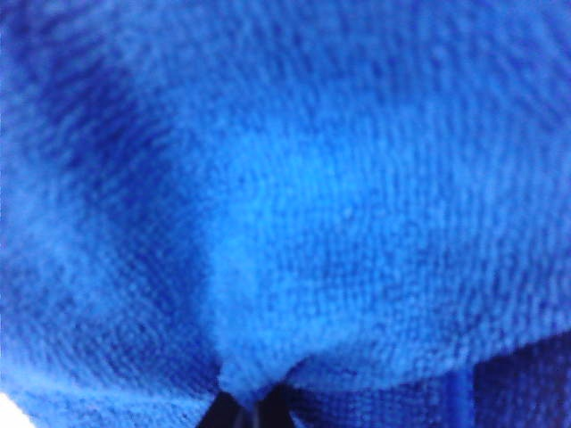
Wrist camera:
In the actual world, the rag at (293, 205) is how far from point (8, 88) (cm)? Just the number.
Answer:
5.4
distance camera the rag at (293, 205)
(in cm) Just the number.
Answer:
8.4
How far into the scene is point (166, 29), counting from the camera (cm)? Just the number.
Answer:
6.8
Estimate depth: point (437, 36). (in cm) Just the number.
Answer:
6.4
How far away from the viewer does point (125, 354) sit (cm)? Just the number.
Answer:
9.8
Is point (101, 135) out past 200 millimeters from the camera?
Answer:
No.
